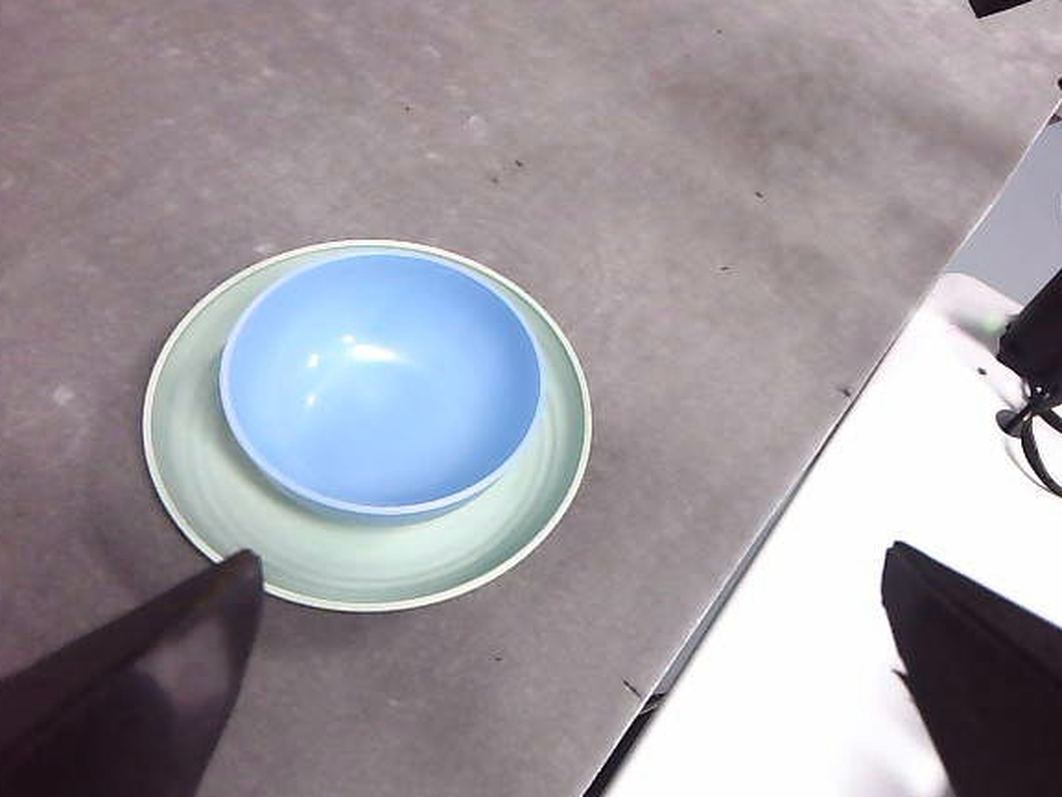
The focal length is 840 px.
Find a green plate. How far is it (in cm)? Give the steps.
Pixel: (323, 561)
Opposite edges: (144, 426), (590, 426)
Size in pixels = 590 - 144 = 446 px
True size: about 20.2 cm
Depth = focal length * true size / size in pixels = 840 * 20.2 / 446 = 38.0 cm
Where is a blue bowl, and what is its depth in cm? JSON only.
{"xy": [380, 377], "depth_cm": 41.8}
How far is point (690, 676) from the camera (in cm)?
37.3
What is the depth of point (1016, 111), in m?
0.698
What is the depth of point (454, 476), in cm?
39.0
